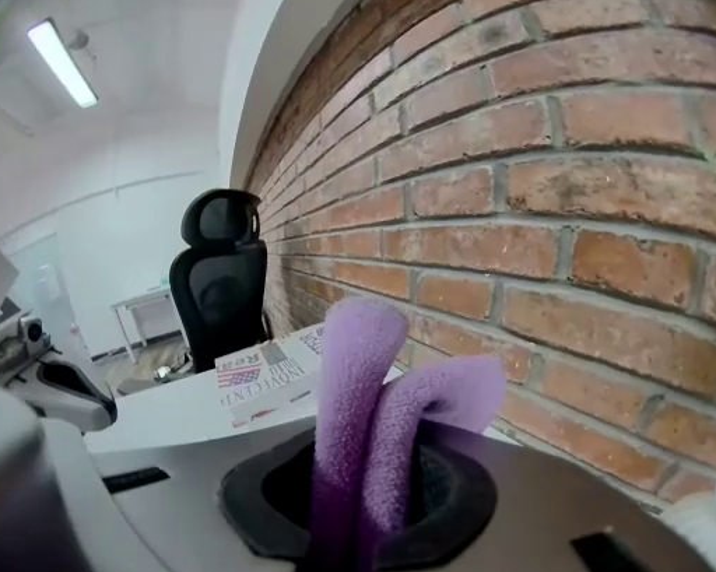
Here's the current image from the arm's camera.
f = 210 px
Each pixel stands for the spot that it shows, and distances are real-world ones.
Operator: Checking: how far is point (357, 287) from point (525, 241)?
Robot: 0.31 metres.
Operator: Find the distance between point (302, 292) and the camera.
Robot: 0.73 metres.
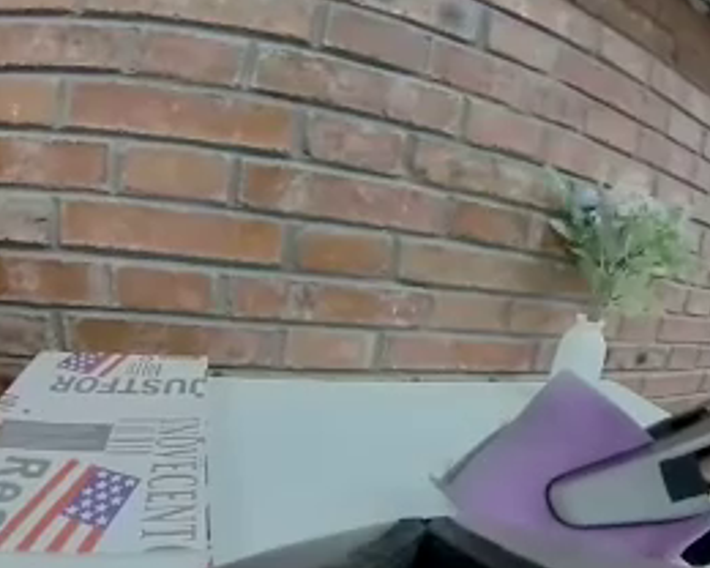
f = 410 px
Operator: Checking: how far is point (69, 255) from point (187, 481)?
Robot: 0.29 metres.
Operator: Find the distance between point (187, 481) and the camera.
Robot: 0.24 metres.
